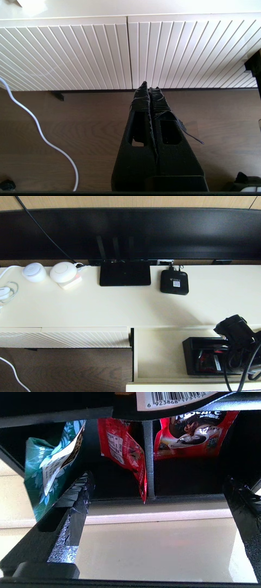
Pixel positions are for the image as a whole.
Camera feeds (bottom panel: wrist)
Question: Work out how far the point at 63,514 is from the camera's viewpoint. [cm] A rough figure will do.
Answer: About 10 cm.

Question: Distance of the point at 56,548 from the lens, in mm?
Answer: About 74 mm.

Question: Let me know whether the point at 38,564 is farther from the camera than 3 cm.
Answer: Yes.

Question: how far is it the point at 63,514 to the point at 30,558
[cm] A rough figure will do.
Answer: About 3 cm.

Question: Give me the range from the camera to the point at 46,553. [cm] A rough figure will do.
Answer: About 7 cm.

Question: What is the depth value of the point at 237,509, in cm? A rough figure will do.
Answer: About 11 cm.

